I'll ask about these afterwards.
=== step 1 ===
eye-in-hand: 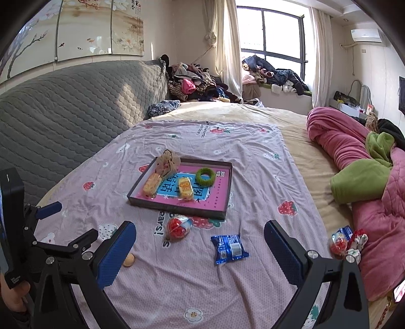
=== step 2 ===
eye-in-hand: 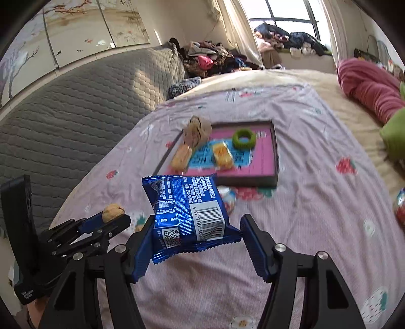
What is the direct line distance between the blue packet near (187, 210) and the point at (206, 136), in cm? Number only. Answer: 36.9
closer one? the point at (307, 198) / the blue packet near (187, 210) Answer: blue packet near (187, 210)
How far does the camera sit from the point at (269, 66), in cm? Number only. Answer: 182.1
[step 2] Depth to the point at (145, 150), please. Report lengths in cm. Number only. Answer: 56.2
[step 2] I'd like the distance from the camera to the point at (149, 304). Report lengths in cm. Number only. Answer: 17.5
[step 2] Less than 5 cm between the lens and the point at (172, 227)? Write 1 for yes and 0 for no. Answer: 0
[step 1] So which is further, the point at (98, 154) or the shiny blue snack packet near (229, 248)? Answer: point at (98, 154)
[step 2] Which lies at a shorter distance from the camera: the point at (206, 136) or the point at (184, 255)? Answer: point at (184, 255)
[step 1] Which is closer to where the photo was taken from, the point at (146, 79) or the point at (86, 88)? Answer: point at (86, 88)
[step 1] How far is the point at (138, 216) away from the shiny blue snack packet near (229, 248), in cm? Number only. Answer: 26.8
